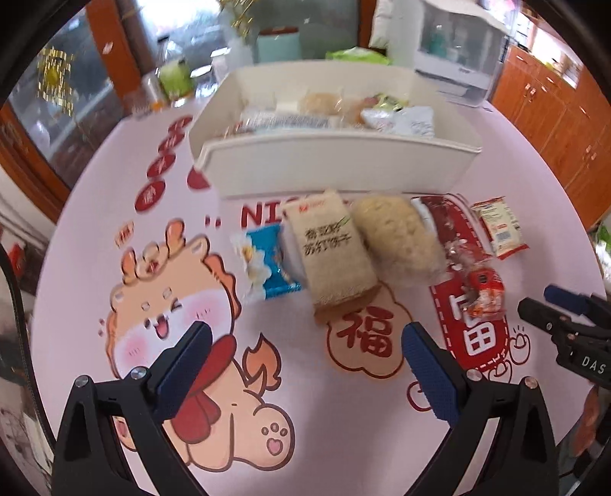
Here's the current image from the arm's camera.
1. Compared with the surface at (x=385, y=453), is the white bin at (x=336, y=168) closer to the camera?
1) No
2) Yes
1
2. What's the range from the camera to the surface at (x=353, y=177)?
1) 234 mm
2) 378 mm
1
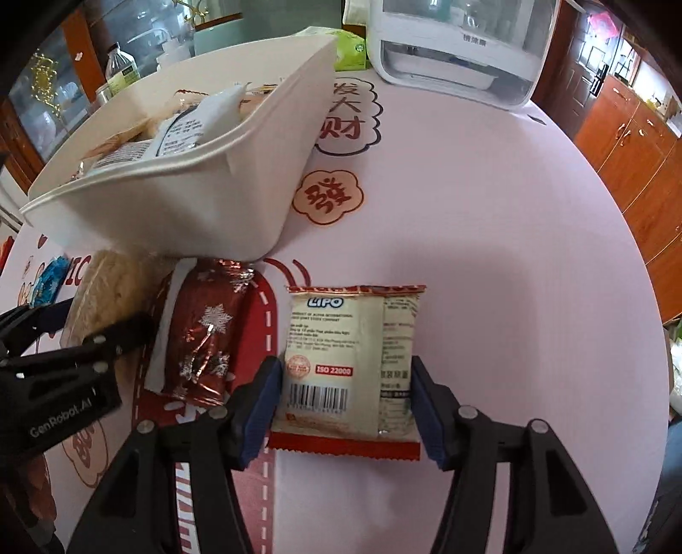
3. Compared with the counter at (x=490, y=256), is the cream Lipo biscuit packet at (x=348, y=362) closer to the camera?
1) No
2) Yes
2
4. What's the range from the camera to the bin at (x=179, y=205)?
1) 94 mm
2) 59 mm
1
